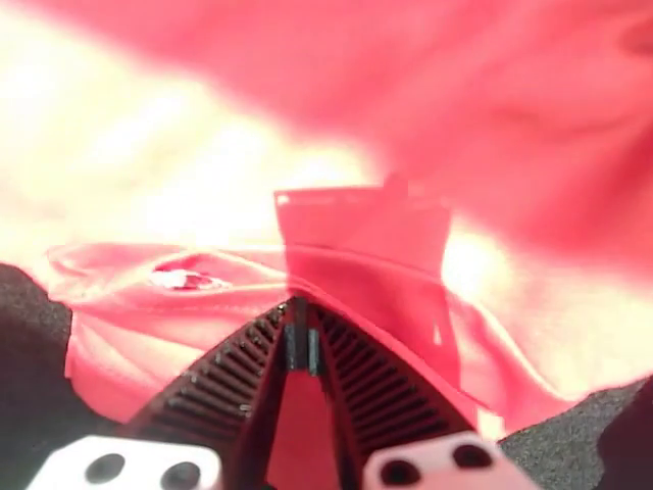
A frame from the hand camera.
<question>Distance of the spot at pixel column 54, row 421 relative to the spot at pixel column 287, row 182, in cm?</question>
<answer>about 12.3 centimeters</answer>
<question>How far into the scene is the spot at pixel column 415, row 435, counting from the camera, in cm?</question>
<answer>about 8.3 centimeters</answer>
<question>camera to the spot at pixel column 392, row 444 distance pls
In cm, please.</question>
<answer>about 8.1 centimeters</answer>
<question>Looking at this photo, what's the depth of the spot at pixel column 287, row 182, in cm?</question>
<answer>about 13.0 centimeters</answer>
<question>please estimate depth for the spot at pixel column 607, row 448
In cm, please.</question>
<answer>about 16.5 centimeters</answer>
